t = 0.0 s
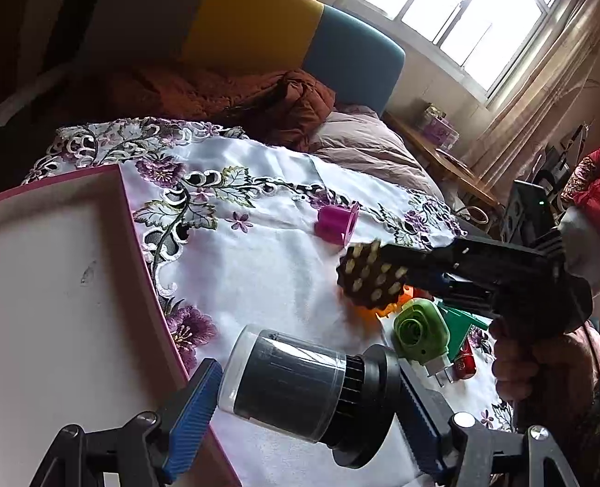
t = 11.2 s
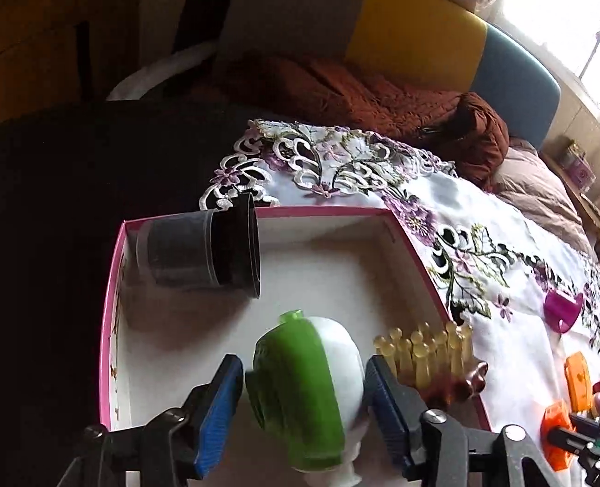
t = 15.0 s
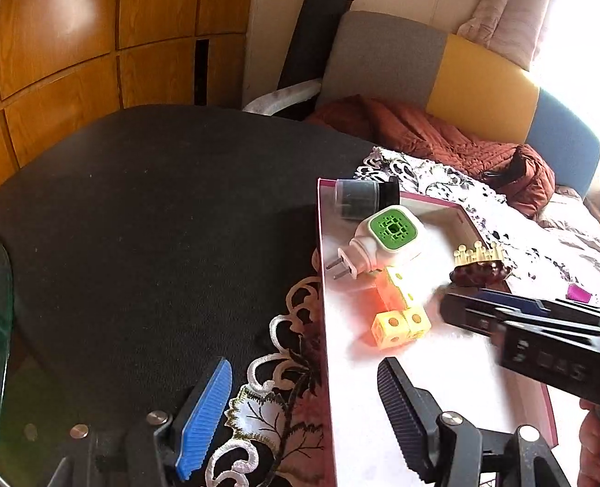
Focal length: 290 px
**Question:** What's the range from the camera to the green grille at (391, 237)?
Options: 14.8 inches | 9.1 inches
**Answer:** 9.1 inches

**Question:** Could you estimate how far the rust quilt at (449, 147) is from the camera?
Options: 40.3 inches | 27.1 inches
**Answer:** 27.1 inches

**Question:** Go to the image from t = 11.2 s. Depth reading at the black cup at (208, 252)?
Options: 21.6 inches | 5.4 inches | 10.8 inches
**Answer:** 5.4 inches

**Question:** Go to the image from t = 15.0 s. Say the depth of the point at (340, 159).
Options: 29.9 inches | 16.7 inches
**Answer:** 16.7 inches

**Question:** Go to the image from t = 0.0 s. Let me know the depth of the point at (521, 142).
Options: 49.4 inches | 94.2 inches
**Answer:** 49.4 inches

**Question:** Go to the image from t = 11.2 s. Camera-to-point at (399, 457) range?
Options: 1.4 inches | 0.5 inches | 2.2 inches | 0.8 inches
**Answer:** 2.2 inches

